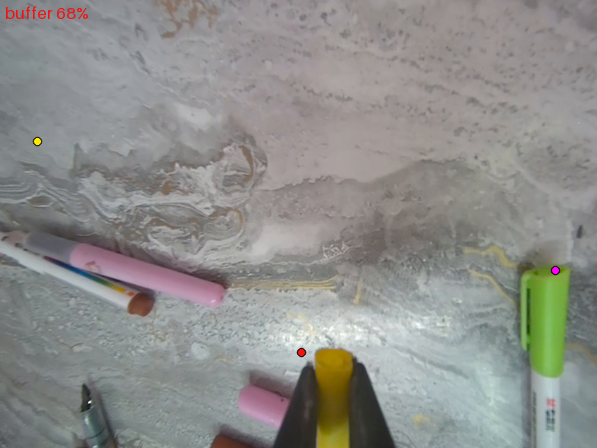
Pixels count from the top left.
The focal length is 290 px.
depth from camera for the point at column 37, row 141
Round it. Its depth is about 16 cm.
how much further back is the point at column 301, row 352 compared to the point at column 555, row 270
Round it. Looks like 5 cm.
